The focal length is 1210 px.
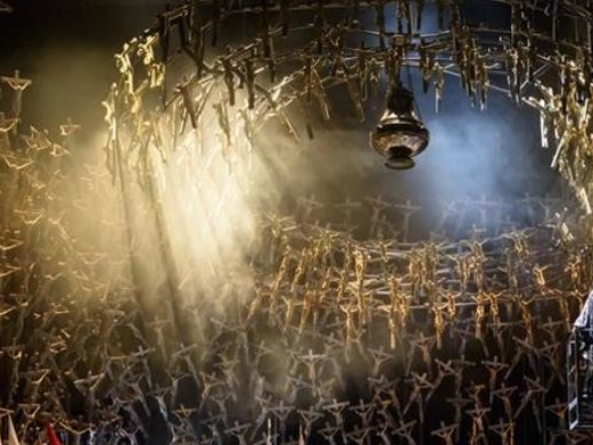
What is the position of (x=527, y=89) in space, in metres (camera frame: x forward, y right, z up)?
(18.14, 3.50, 2.02)

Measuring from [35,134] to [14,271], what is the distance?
2.19m

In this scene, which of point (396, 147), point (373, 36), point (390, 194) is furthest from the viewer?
point (390, 194)

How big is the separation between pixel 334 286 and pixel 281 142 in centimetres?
271

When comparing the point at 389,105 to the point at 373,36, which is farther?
the point at 373,36

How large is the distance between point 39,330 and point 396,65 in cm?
688

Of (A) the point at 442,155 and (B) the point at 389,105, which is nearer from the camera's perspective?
(B) the point at 389,105

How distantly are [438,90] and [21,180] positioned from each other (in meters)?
5.85

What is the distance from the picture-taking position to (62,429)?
679 inches

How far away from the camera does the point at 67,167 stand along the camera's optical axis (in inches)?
691

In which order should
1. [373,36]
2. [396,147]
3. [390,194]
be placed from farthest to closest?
[390,194] → [373,36] → [396,147]

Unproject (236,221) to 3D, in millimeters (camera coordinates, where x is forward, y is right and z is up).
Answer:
(21031, -1030, 17)

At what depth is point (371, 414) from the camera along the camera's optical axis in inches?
871

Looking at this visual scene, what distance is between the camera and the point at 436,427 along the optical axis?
72.3 feet

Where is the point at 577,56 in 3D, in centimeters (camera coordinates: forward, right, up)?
(1169, 275, 163)

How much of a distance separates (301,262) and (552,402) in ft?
17.4

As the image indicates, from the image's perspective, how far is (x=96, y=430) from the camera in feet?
66.0

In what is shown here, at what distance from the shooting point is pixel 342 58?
12431 mm

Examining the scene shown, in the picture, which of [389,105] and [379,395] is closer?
[389,105]

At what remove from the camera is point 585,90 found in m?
10.7

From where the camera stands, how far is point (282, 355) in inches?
882

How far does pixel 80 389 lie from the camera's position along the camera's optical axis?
19393mm

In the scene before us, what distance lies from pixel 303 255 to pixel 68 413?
4.83 meters
